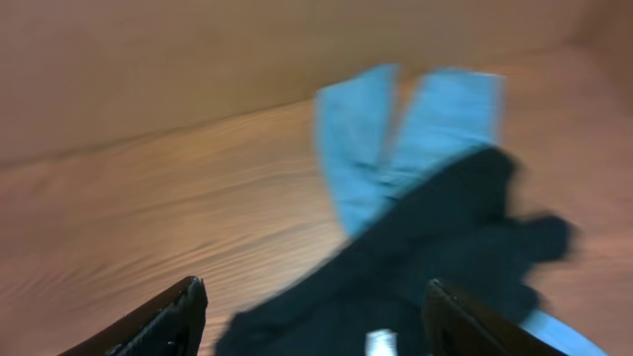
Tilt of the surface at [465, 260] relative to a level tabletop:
7 deg
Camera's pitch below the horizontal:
63 deg
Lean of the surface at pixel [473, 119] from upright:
82 deg
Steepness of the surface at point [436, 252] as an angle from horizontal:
18 deg
